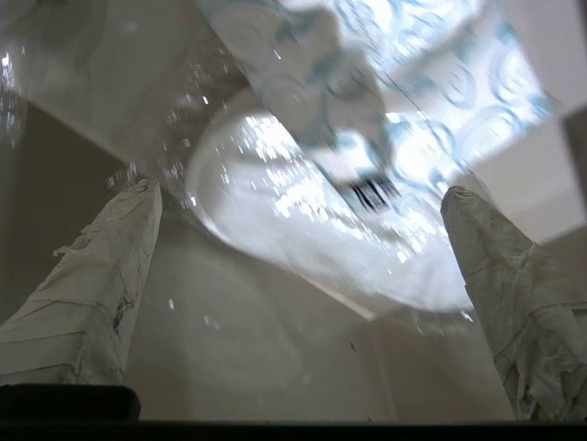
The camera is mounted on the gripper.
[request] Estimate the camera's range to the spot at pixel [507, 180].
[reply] Approximately 288 millimeters.
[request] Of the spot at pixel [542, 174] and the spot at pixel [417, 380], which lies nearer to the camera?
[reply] The spot at pixel [542, 174].
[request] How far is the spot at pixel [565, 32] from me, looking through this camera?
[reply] Approximately 219 millimeters.
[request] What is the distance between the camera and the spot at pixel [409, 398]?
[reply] Approximately 351 millimeters.
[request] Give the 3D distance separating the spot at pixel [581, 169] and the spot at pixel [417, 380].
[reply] Approximately 214 millimeters.
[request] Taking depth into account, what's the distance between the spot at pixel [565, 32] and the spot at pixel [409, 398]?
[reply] Approximately 294 millimeters.
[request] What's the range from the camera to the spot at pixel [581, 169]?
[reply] Approximately 292 millimeters.
